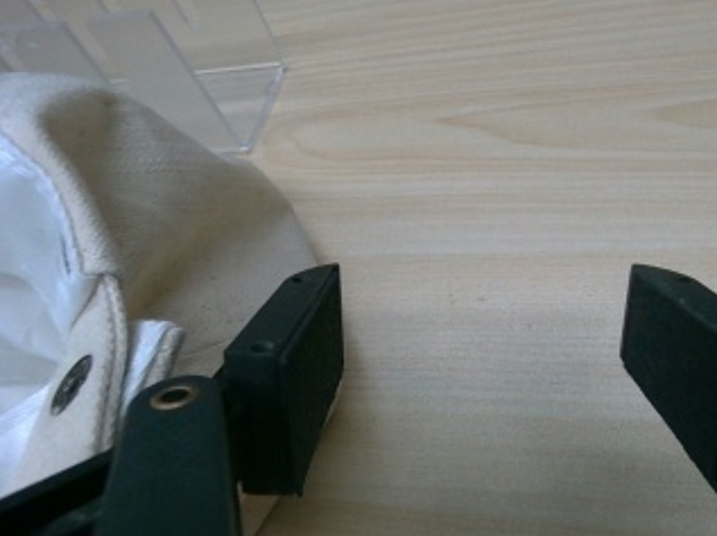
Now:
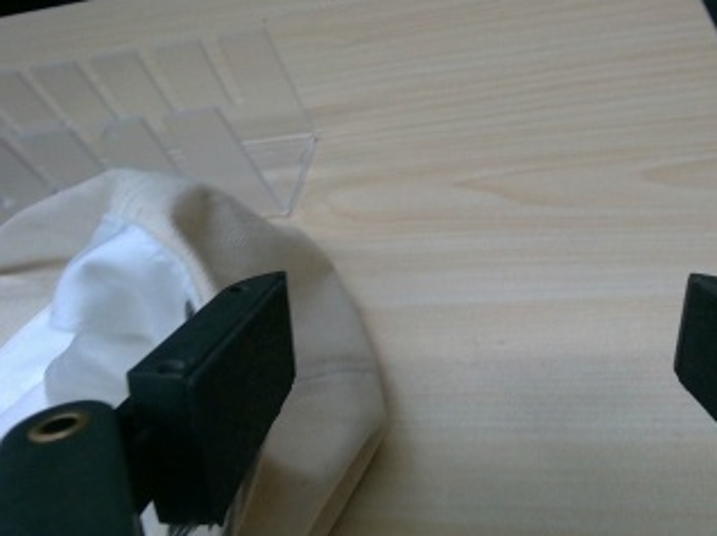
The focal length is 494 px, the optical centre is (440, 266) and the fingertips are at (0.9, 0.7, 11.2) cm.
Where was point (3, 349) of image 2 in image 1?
out of view
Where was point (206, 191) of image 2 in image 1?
[113, 97]
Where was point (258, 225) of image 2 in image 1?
[186, 146]
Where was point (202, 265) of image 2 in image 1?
[76, 182]
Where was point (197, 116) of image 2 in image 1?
[129, 21]
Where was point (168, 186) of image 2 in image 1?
[52, 83]
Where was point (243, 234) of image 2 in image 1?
[161, 155]
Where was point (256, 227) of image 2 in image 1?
[182, 148]
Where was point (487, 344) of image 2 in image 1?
[465, 301]
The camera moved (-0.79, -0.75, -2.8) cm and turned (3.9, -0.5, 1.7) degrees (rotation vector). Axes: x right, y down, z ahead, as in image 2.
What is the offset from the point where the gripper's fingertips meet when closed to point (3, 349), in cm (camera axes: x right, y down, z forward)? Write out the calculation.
In image 1: out of view, so can't triangulate
Estimated depth: about 21.1 cm
Right of the camera: about -18.9 cm
Down from the camera: about 3.6 cm
From the fingertips = (right, down, depth) - fingertips = (-18.9, 3.6, 21.1) - (0.9, 0.7, 11.2) = (-19.8, 2.9, 9.9) cm
Between the fingers? no
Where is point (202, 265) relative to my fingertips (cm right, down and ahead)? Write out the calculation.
In image 1: (76, 182)
Lens distortion: small
With the camera's turn undone = (76, 182) rotated by (-3.9, 0.5, -1.7) degrees = (84, 227)
Disparity in x = 84 - 202 = -118 px
Pixels from centre = 84 - 440 = -356 px
Depth = (focal length * move right - pixels from centre * move ahead) / disparity = (494 * (-0.79) - (-356) * (-2.8)) / (-118) = (-390.26 - 996.8) / (-118) = -1387.06 / (-118) = 11.8 cm
Right of the camera = (x - centre x) * depth / focal length = (202 - 440) * 11.8 / 494 = -5.7 cm
Down from the camera = (y - centre y) * depth / focal length = (265 - 266) * 11.8 / 494 = 0.0 cm
From the fingertips = (right, down, depth) - fingertips = (-5.7, 0.0, 11.8) - (0.9, 0.7, 11.2) = (-6.6, -0.7, 0.6) cm
Between the fingers? no
